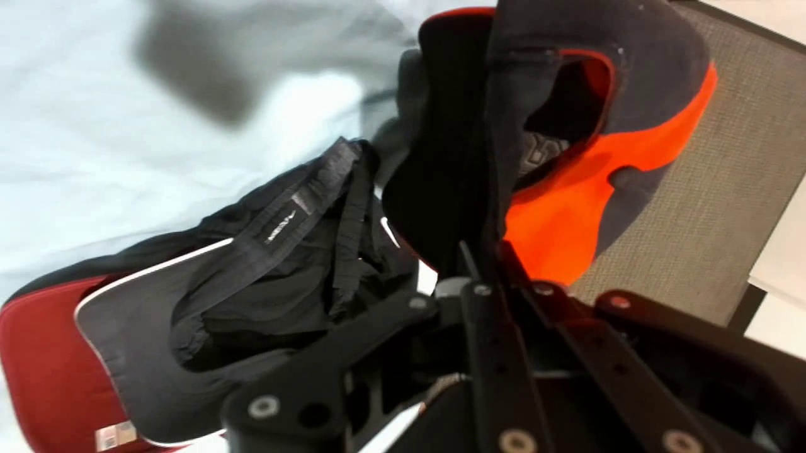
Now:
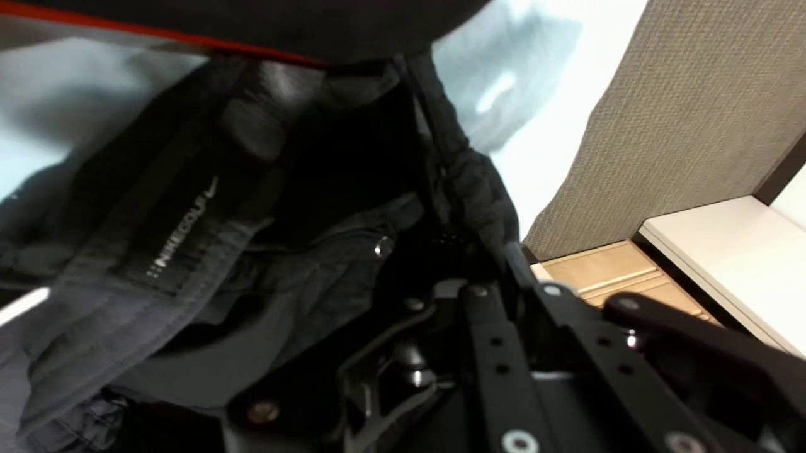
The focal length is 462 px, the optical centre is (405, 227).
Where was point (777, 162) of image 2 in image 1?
hidden
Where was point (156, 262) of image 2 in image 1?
[269, 237]
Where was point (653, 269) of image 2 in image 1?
hidden
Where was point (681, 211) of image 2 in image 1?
hidden
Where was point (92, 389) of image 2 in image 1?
[224, 298]
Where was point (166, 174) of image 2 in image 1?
[278, 207]
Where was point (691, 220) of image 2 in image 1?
hidden
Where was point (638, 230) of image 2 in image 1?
hidden
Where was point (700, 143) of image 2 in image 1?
hidden
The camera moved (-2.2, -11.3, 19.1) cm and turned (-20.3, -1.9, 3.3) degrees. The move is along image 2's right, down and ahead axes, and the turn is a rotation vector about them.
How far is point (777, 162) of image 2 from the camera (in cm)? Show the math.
Same point in image 1: hidden, so can't triangulate
Depth ≈ 213.7 cm
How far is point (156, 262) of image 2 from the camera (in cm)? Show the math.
Same point in image 1: (269, 237)
Lens distortion: small
Without the rotation = (269, 237) rotated by (20.3, 1.9, -3.3) degrees = (275, 76)
Shift in y = 76 - 262 = -186 px
Pixels from centre = 76 - 227 = -151 px
Depth = (focal length * move down - pixels from centre * move ahead) / shift = (462 * (-11.3) - (-151) * 19.1) / (-186) = (-5220.6 - (-2884.1)) / (-186) = -2336.5 / (-186) = 12.6 cm
